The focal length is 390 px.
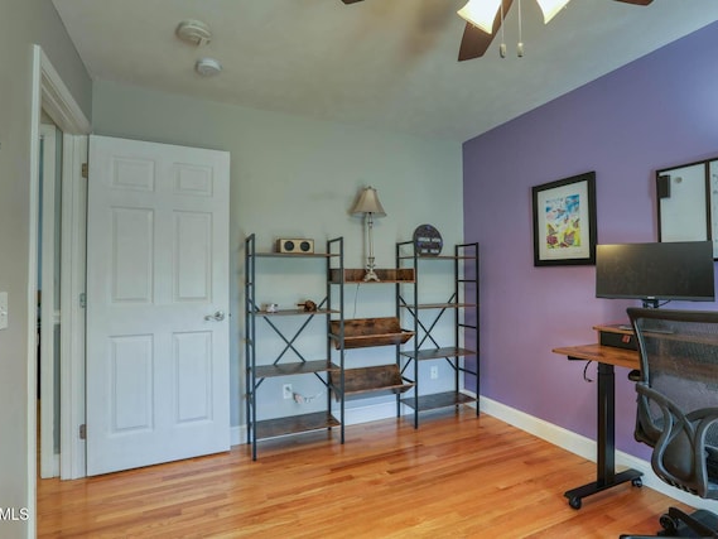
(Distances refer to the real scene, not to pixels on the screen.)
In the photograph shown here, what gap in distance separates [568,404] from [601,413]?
1.98 feet

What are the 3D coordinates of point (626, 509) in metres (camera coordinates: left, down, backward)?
(-1.40, 1.25, -2.03)

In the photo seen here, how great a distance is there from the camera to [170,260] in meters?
2.60

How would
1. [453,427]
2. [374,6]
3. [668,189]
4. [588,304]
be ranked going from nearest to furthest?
1. [374,6]
2. [668,189]
3. [588,304]
4. [453,427]

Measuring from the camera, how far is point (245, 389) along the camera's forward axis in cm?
291

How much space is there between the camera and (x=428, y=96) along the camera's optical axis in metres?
2.78

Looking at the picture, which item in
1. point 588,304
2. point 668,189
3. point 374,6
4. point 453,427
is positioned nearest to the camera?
point 374,6

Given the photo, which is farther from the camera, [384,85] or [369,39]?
[384,85]

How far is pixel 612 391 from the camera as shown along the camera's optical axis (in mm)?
2142

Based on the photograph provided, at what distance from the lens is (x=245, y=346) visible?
2.89m

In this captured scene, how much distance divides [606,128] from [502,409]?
88.6 inches

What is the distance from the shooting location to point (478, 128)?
339 centimetres

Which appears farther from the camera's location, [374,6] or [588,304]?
[588,304]

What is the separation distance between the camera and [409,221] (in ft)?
11.5

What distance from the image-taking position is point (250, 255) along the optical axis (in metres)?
2.77

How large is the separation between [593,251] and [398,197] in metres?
1.58

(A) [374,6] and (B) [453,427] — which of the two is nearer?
(A) [374,6]

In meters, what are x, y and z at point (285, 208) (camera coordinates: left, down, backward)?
(0.57, -0.47, -3.06)

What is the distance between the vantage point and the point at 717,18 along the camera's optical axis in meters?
1.94

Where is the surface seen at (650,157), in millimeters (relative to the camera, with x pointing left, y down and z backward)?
(-1699, -654, -2268)

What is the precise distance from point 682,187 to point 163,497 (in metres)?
3.30

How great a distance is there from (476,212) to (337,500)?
102 inches

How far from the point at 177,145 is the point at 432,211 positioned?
2.14m
